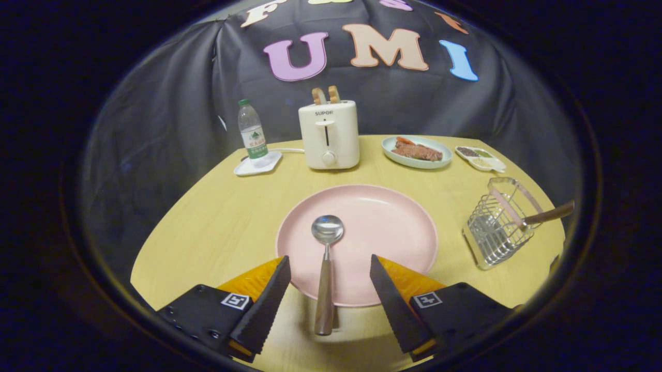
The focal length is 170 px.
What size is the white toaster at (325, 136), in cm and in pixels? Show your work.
Actual span ≈ 12.2 cm
Endpoints: (302, 139), (358, 132)
Span in pixels = √((358 - 302)² + (139 - 132)²) = 56 px
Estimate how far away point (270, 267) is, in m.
0.119
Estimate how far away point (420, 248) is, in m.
0.190
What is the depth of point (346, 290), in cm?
15.7
